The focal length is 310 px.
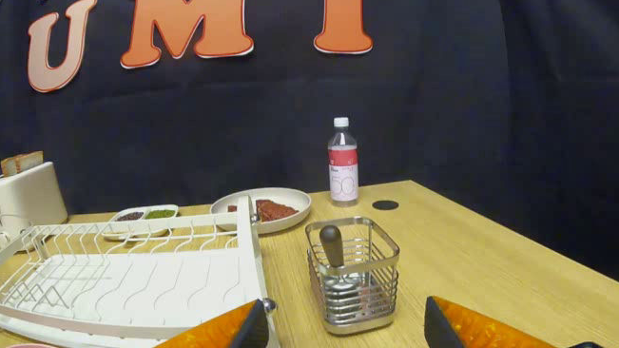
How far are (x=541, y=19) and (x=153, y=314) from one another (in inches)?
44.47

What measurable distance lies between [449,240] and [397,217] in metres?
0.139

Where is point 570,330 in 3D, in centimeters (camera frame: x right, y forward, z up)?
(24.0, 17.5, -17.0)

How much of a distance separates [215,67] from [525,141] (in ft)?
2.945

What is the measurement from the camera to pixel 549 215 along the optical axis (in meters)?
0.704

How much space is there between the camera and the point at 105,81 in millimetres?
663

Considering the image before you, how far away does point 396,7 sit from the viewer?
745mm

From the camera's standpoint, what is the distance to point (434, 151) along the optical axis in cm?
85.9

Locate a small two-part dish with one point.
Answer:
(145, 214)

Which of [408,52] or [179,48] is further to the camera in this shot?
[408,52]

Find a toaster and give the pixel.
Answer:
(24, 202)

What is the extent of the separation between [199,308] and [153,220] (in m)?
0.176

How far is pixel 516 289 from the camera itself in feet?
0.875

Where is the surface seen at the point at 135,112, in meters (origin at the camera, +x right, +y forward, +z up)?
(-0.452, 0.702, 0.180)

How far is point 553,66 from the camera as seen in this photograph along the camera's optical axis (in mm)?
617

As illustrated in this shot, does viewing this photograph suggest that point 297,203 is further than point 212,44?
No

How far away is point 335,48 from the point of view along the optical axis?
75.1 centimetres

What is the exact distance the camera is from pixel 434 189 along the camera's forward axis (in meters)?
0.883

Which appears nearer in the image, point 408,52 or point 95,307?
point 95,307

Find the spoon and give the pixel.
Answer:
[333, 251]

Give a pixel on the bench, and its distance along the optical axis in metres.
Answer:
(505, 270), 0.310 metres
